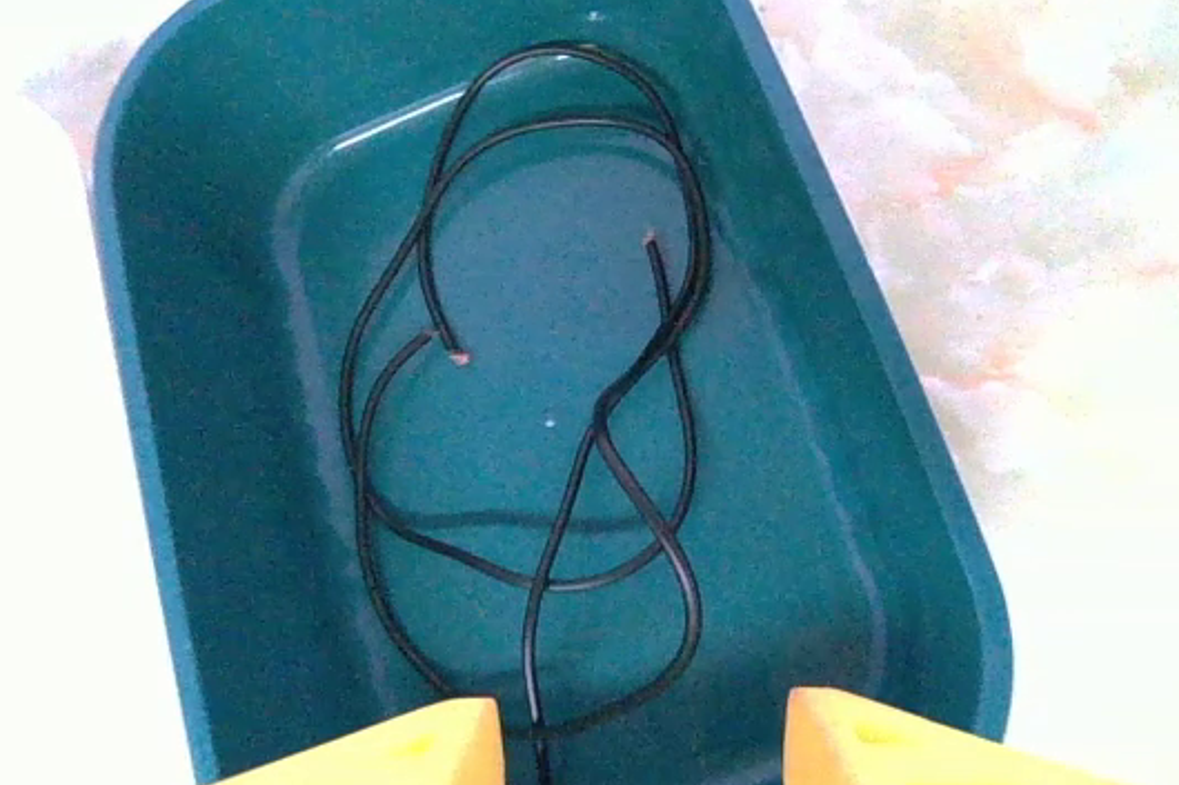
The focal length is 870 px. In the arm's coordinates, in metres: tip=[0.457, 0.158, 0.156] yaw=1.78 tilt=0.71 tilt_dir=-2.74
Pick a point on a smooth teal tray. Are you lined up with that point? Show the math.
Smooth teal tray: at (272, 123)
Spot straight below the gripper: (732, 672)
Offset right in the image ~ -0.122 m
Offset up in the image ~ 0.156 m
Image right, in the arm's axes = (cos(yaw), sin(yaw)) = (cos(1.78), sin(1.78)) = (-0.208, 0.978)
Image up, in the arm's axes = (-sin(yaw), cos(yaw)) = (-0.978, -0.208)
Move = offset right * image right + offset up * image up = -0.122 * (-0.208, 0.978) + 0.156 * (-0.978, -0.208) = (-0.127, -0.152) m
New position = tip + move = (0.457, 0.158) + (-0.127, -0.152) = (0.330, 0.006) m
Distance to move = sqrt((-0.127)**2 + (-0.152)**2) = 0.198 m
Lined up (within 0.02 m)? 0.198 >= 0.02, so no
